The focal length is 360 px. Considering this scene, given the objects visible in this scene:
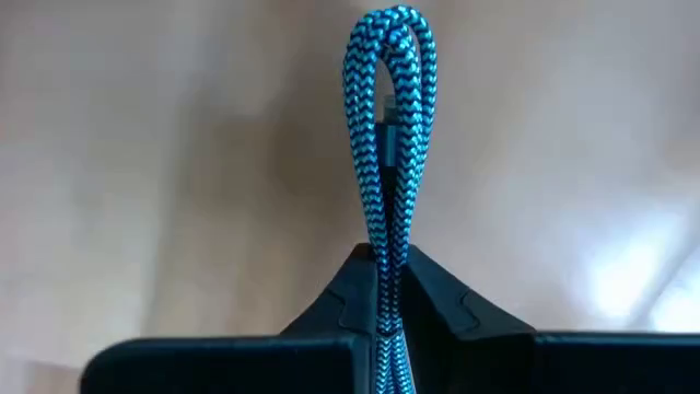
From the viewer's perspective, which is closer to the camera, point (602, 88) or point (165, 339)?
point (165, 339)

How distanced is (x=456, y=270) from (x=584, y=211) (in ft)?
0.176

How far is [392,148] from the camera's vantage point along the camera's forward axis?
0.086m

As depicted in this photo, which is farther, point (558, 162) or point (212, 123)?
point (558, 162)

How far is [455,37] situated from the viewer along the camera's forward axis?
10.0 centimetres

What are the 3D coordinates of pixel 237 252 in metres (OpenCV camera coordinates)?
(-0.040, 0.019, 0.119)

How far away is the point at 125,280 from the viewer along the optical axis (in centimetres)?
11.8

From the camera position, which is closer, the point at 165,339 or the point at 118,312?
the point at 165,339

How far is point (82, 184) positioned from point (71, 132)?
0.60 inches

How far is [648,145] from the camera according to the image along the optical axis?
0.411 ft

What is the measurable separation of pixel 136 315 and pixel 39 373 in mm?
45

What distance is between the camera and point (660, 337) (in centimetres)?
3.5

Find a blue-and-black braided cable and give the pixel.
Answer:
(389, 109)

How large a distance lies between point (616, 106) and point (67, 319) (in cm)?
20.0

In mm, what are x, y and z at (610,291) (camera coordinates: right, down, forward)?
(113, 42, 156)

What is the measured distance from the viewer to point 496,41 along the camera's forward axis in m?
0.102

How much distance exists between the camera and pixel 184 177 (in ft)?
0.346

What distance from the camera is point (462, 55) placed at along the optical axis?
0.102 meters
